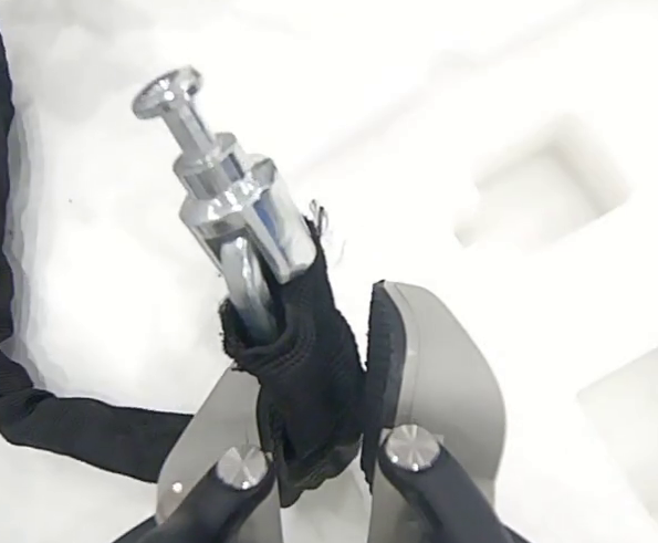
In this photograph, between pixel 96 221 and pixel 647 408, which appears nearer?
pixel 647 408

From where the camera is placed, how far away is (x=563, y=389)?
7.03 inches

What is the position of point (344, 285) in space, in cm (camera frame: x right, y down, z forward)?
(0.4, 0.7, 20.9)

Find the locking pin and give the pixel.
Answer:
[219,195]

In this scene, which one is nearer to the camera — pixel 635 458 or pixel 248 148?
pixel 635 458

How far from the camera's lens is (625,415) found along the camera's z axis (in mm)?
172

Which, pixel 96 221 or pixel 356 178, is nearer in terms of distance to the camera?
pixel 356 178

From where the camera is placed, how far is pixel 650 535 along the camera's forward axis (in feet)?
0.513

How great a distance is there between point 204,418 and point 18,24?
1.034 feet

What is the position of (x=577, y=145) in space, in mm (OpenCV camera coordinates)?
(99, -51, 216)

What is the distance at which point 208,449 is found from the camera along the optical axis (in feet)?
0.307

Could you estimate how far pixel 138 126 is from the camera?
0.278 meters

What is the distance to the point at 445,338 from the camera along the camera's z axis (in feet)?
0.337

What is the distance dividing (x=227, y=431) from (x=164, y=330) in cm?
15.7

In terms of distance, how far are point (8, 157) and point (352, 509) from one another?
25.3cm

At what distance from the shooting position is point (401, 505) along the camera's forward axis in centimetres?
8.1

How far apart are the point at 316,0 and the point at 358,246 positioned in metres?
0.142

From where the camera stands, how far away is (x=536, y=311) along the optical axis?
19.4 centimetres
